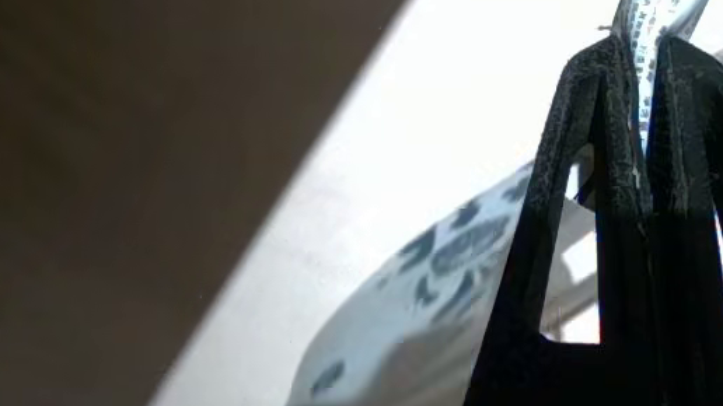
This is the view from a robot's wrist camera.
Guess how far point 131,266 is from the lens. (Unit: mm) No need to be exact. Format: JSON Answer: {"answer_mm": 337}
Estimate how far from the lens point 93,202 is. (Unit: mm) No need to be exact. Format: JSON Answer: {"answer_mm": 343}
Estimate how far from the lens point 419,10 is. (Unit: mm) No need to be exact. Format: JSON Answer: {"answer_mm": 343}
